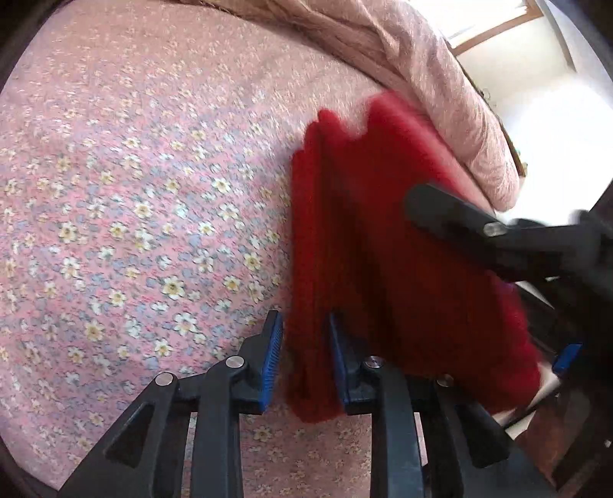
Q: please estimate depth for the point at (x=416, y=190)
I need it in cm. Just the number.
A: 8.2
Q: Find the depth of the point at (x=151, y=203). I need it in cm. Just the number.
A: 10.6
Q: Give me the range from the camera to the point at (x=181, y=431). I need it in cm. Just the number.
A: 5.4
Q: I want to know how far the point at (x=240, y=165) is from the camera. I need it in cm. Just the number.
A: 14.5
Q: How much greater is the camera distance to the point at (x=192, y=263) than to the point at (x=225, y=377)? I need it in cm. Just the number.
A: 4.6
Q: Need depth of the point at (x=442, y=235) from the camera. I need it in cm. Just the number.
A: 7.3
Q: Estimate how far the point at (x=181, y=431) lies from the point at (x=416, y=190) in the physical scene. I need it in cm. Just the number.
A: 12.3
